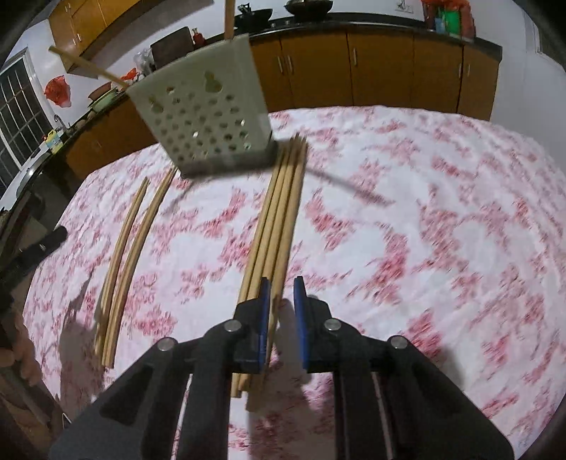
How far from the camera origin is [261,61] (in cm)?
99.1

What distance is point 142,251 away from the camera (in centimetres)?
19.9

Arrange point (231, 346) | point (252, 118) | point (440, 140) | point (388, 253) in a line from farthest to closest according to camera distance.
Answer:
point (440, 140)
point (252, 118)
point (388, 253)
point (231, 346)

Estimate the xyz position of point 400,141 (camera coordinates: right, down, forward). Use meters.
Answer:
(0.148, -0.112, 0.226)

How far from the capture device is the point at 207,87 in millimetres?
157

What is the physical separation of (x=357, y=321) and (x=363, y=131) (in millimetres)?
232

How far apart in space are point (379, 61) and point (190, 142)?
1.303 metres

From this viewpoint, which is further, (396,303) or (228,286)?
(228,286)

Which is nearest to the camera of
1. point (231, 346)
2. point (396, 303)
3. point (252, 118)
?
point (231, 346)

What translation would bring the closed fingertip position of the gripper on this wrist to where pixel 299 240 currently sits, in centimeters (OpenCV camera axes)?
(1.3, -2.9, 4.1)

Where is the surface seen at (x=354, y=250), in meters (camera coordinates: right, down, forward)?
(0.054, 0.015, 0.154)

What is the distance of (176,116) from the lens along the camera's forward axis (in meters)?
0.184

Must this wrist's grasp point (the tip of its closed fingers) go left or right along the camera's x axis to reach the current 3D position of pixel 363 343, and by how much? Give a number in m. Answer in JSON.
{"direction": "right", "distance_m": 0.024}

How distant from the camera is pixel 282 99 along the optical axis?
1.201 meters

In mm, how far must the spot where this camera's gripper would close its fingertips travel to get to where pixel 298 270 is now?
29

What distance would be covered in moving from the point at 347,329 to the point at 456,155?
0.269 metres

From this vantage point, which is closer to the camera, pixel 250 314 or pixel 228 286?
pixel 250 314

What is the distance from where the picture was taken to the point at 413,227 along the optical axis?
15.4cm

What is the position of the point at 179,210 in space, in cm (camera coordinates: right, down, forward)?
(-11.4, -2.3, 22.5)

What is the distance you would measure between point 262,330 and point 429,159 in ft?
0.815

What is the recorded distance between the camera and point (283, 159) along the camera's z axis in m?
0.231

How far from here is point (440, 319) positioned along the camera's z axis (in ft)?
0.352

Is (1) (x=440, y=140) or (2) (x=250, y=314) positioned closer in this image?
(2) (x=250, y=314)

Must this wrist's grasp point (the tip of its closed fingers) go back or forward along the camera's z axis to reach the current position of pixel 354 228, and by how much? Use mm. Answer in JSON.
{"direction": "forward", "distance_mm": 37}

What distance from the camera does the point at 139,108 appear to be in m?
0.171

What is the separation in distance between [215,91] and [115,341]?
25.3cm

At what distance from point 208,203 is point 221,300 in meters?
0.110
